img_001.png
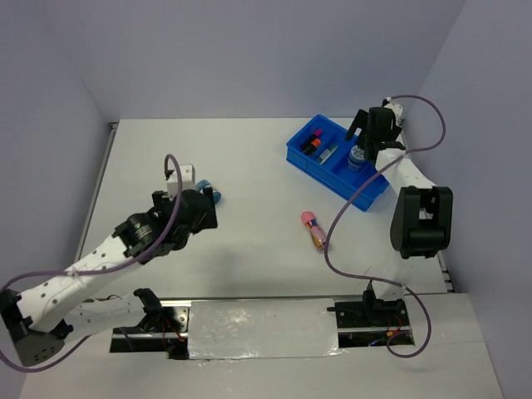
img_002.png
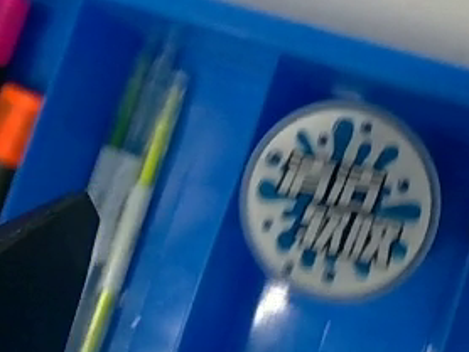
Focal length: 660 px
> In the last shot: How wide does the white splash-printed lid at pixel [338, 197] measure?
approximately 2.4 in
